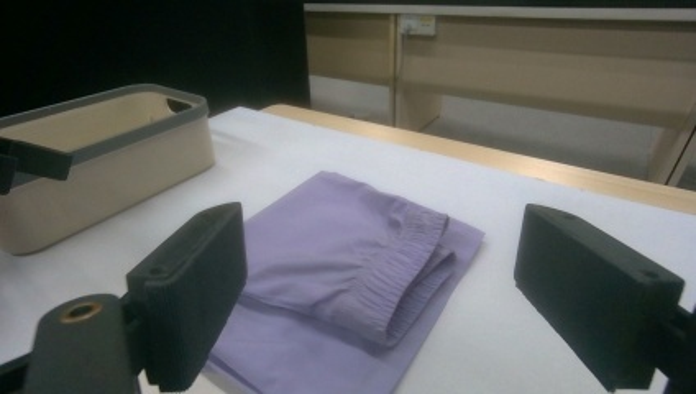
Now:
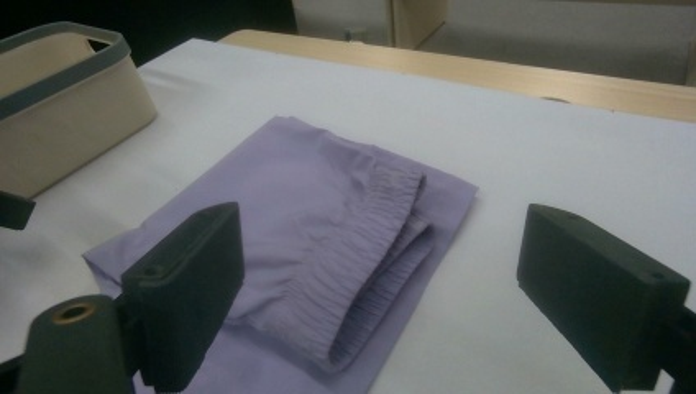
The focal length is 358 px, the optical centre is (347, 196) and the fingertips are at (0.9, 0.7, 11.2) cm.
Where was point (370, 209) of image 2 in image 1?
[407, 238]
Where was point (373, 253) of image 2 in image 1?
[414, 265]
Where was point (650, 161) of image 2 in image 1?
[612, 226]
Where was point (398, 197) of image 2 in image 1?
[429, 230]
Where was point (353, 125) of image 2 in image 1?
[383, 183]
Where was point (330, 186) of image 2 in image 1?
[372, 223]
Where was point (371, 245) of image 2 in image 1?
[412, 260]
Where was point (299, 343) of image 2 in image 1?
[363, 321]
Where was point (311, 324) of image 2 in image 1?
[372, 307]
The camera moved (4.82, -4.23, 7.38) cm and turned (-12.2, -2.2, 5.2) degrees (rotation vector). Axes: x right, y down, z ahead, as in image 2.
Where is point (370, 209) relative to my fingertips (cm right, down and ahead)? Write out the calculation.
Match in image 1: (407, 238)
Lens distortion: small
With the camera's turn undone = (407, 238) rotated by (12.2, 2.2, -5.2) degrees = (421, 155)
Disparity in y = 155 - 209 = -54 px
Pixels from centre = 155 - 196 = -41 px
Depth = (focal length * move down - pixels from centre * move ahead) / disparity = (358 * (-4.23) - (-41) * 7.38) / (-54) = (-1514.34 - (-302.58)) / (-54) = -1211.76 / (-54) = 22.4 cm
Right of the camera = (x - centre x) * depth / focal length = (370 - 347) * 22.4 / 358 = 1.4 cm
Down from the camera = (y - centre y) * depth / focal length = (209 - 196) * 22.4 / 358 = 0.8 cm
Offset = (right, down, depth) - fingertips = (1.4, 0.8, 22.4) - (0.9, 0.7, 11.2) = (0.5, 0.1, 11.2) cm
Between the fingers? no
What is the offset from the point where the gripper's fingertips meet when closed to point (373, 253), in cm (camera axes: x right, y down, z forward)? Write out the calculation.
Match in image 1: (414, 265)
Lens distortion: small
With the camera's turn undone = (414, 265) rotated by (12.2, 2.2, -5.2) degrees = (430, 181)
Disparity in y = 181 - 253 = -72 px
Pixels from centre = 181 - 196 = -15 px
Depth = (focal length * move down - pixels from centre * move ahead) / disparity = (358 * (-4.23) - (-15) * 7.38) / (-72) = (-1514.34 - (-110.7)) / (-72) = -1403.64 / (-72) = 19.5 cm
Right of the camera = (x - centre x) * depth / focal length = (373 - 347) * 19.5 / 358 = 1.4 cm
Down from the camera = (y - centre y) * depth / focal length = (253 - 196) * 19.5 / 358 = 3.1 cm
Offset = (right, down, depth) - fingertips = (1.4, 3.1, 19.5) - (0.9, 0.7, 11.2) = (0.5, 2.4, 8.3) cm
Between the fingers? no
